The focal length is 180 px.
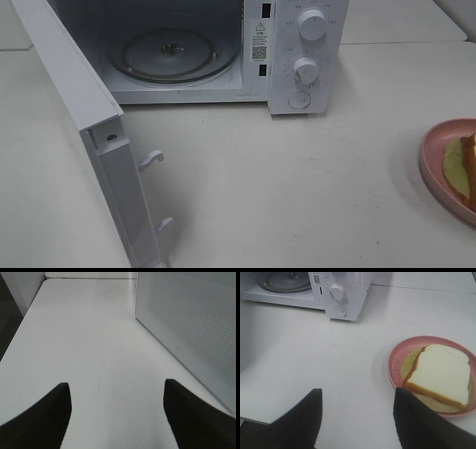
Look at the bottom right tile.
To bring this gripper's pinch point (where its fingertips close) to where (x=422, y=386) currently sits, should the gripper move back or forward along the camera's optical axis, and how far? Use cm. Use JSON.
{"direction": "forward", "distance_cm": 23.2}

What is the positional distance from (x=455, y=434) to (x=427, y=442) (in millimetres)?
11

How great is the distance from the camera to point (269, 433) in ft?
0.225

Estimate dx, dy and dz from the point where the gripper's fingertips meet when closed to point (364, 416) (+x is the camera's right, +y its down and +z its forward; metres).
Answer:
(0.012, 0.094, 0.245)

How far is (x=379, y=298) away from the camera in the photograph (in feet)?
2.118

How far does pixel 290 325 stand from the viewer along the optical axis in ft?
1.811

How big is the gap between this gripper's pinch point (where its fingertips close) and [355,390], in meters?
0.289

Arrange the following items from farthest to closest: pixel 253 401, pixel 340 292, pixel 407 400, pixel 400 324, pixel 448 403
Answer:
1. pixel 400 324
2. pixel 340 292
3. pixel 253 401
4. pixel 448 403
5. pixel 407 400

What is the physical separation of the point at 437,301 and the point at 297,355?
486 millimetres

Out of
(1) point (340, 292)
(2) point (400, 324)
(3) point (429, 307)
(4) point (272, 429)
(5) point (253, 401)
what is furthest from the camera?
(3) point (429, 307)

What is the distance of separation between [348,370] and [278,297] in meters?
0.323

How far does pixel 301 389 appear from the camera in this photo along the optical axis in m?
0.408

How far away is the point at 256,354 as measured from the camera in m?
0.479

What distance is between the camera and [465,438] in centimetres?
6.6

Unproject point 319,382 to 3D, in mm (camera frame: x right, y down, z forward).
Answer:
(-87, 65, 420)

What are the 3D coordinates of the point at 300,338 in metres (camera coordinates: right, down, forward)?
(-0.162, -0.044, 0.517)

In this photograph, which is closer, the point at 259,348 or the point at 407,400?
the point at 407,400

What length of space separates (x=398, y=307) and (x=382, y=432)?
41.0 centimetres

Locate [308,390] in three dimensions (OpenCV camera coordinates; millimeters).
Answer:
(-109, 80, 407)

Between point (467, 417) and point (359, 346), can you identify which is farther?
point (359, 346)

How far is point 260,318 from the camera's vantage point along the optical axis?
0.576 metres

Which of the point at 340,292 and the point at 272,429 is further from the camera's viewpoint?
the point at 340,292

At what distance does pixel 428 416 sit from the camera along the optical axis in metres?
0.083

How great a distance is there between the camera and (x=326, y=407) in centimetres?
38.0

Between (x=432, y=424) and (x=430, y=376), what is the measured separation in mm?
310

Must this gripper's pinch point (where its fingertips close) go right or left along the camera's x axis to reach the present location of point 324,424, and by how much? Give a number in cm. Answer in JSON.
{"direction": "left", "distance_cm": 6.5}

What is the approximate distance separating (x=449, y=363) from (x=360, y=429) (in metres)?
0.224
